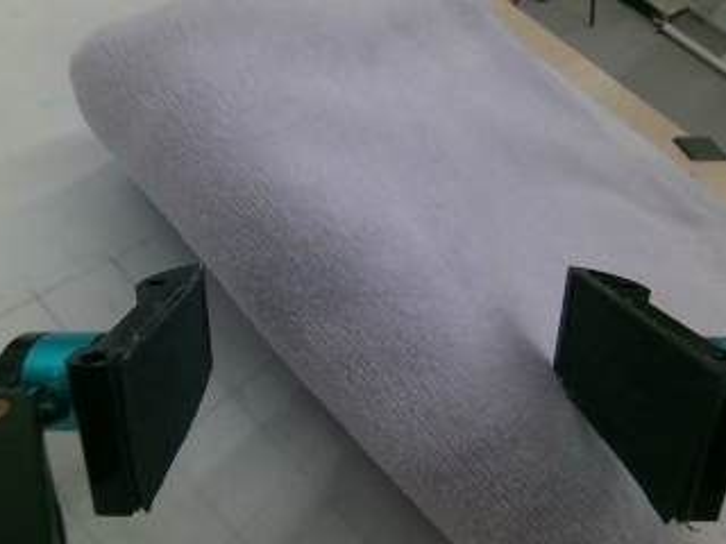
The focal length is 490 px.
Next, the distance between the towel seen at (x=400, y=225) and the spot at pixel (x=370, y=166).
2.1 centimetres
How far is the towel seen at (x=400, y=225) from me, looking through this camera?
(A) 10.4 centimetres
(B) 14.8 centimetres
(A) 10.4 centimetres
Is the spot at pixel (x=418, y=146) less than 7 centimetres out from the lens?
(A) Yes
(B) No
(B) No
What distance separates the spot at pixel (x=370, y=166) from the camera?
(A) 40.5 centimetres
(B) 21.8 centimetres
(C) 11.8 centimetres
(C) 11.8 centimetres
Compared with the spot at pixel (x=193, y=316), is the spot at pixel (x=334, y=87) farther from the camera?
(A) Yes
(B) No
(A) Yes
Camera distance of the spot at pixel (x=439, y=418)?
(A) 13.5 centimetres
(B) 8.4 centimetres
(B) 8.4 centimetres
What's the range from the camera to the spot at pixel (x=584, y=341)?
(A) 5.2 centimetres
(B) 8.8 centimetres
(B) 8.8 centimetres
